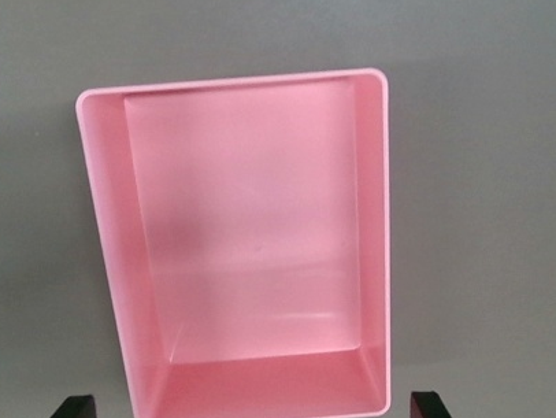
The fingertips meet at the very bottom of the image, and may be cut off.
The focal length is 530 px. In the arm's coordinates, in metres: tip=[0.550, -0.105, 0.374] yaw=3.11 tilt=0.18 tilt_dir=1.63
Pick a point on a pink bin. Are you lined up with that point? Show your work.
Pink bin: at (241, 189)
Where the gripper would land: (267, 159)
Offset right in the picture ≈ -0.026 m
Offset up in the picture ≈ -0.031 m
Picture right, in the arm's axes = (cos(yaw), sin(yaw)) = (cos(3.11), sin(3.11)) = (-1.000, 0.032)
Picture up, in the arm's axes = (-sin(yaw), cos(yaw)) = (-0.032, -1.000)
Move = offset right * picture right + offset up * picture up = -0.026 * (-1.000, 0.032) + (-0.031) * (-0.032, -1.000) = (0.027, 0.030) m
New position = tip + move = (0.550, -0.105) + (0.027, 0.030) = (0.577, -0.075) m
Length of the move = sqrt(0.027^2 + 0.030^2) = 0.040 m
Lined up (within 0.02 m)? 0.040 >= 0.02, so no
